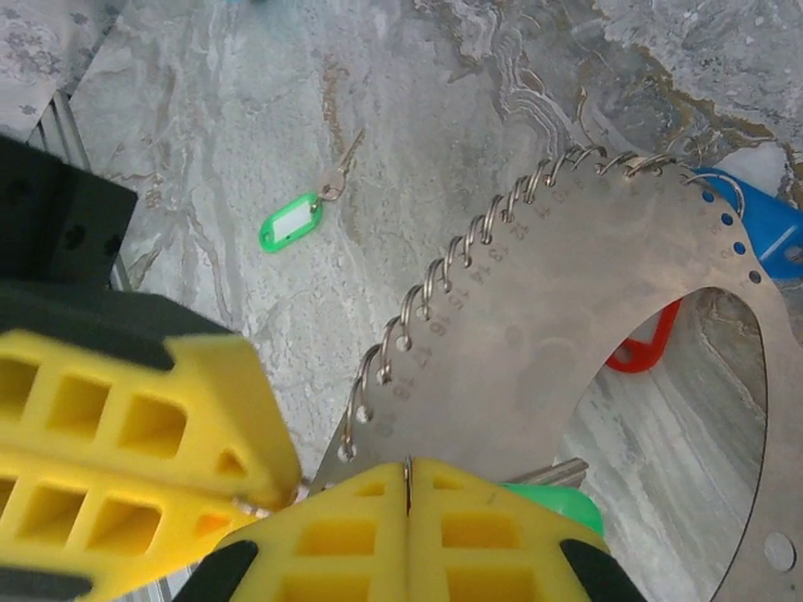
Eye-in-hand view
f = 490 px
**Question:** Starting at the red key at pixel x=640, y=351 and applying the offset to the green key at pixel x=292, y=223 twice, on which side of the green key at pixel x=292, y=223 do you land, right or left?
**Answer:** Left

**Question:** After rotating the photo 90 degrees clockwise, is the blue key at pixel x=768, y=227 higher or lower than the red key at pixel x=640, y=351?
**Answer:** Lower

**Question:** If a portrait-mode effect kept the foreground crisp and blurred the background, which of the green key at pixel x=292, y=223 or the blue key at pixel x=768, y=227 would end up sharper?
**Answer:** The blue key

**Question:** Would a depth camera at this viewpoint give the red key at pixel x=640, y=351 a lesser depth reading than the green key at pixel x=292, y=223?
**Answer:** Yes

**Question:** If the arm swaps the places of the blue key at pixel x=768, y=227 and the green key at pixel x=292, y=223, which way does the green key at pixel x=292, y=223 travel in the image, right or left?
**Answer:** Right

